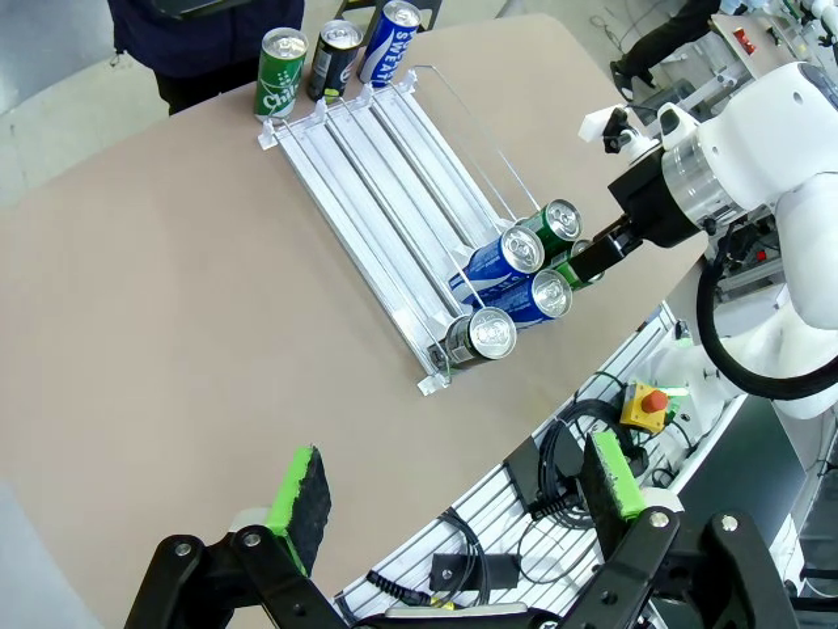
Input: Could you tell me how far apart the Pepsi can near column 511, row 258 and the rack near column 409, row 212 really are, in centimetres?
Output: 18.0
Input: open gripper how much for the Pepsi can near column 511, row 258, in centimetres?
Output: 5.0
Input: Compute the depth of the Pepsi can near column 511, row 258 in camera coordinates. [centimetres]
Output: 46.8
Input: what depth is the rack near column 409, row 212 at
[centimetres]
Output: 59.5
